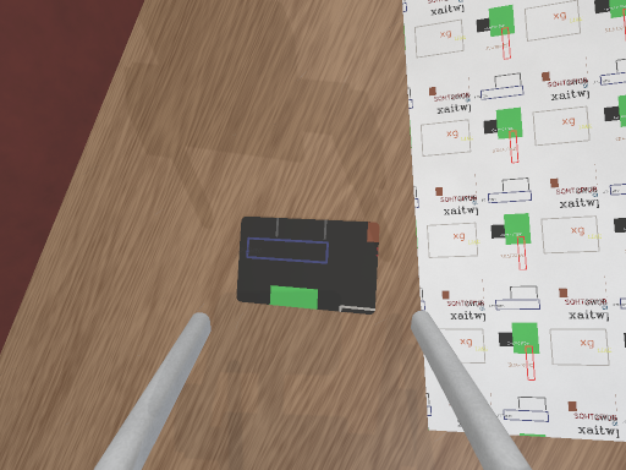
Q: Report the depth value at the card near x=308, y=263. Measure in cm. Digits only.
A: 18.0
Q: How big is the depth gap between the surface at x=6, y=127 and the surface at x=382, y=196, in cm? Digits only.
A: 25.7
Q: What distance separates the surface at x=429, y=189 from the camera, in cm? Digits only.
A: 16.9
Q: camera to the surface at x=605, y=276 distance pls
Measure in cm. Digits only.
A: 15.3
